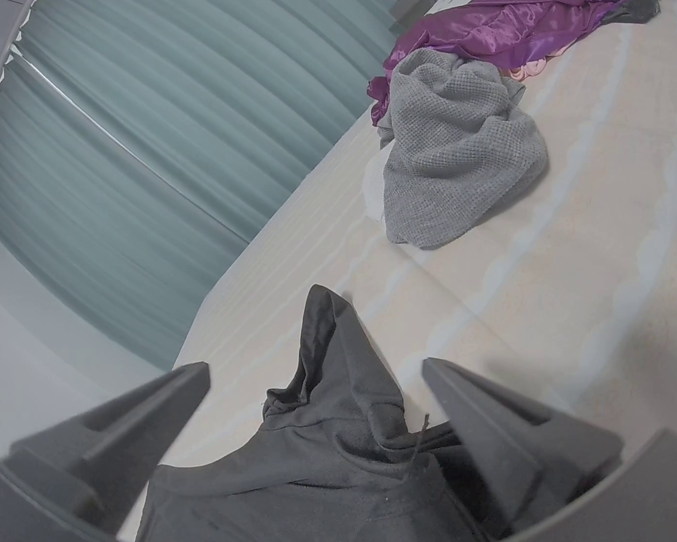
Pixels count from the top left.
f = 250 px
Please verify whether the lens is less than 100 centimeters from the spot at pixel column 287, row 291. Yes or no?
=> Yes.
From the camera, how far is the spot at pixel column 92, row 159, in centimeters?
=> ~103.5 centimeters.
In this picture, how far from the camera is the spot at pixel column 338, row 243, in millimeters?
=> ~371 millimeters.
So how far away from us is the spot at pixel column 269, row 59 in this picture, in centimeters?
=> ~100.4 centimeters.
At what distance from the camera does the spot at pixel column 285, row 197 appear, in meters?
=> ~1.402 meters.
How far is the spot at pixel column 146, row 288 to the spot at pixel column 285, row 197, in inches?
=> ~49.5 inches.
